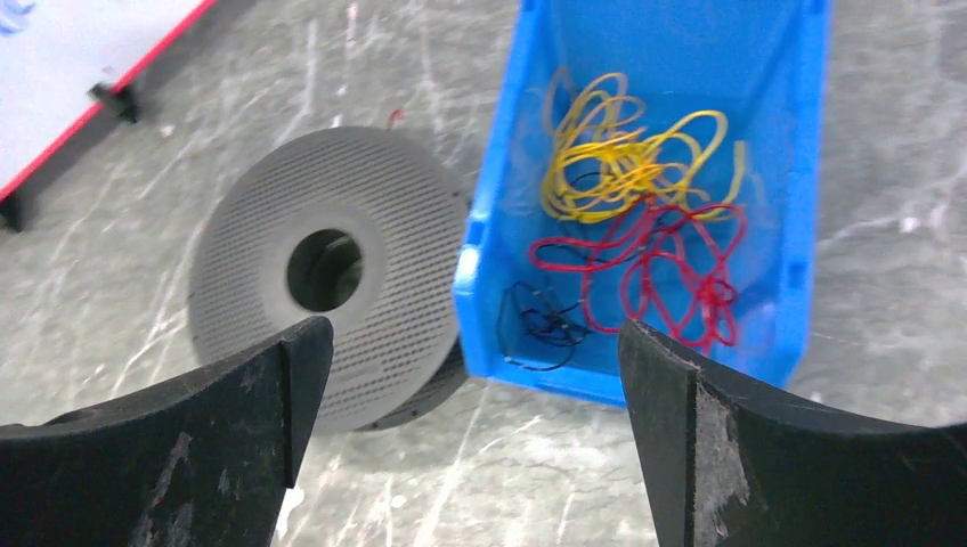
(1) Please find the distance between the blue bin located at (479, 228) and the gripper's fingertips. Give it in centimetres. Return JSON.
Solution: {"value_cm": 10.2}
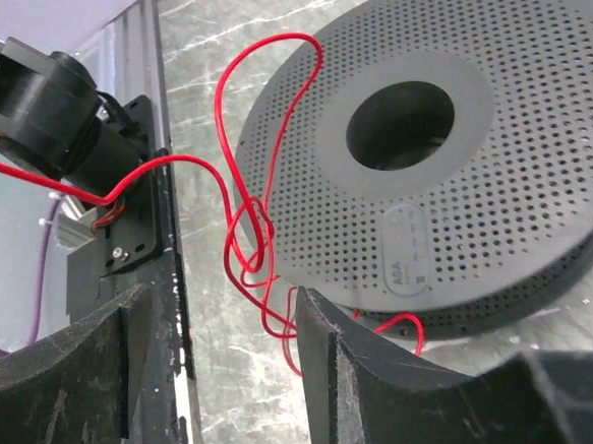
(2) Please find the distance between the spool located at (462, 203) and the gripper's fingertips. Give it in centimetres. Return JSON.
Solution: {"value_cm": 11.9}
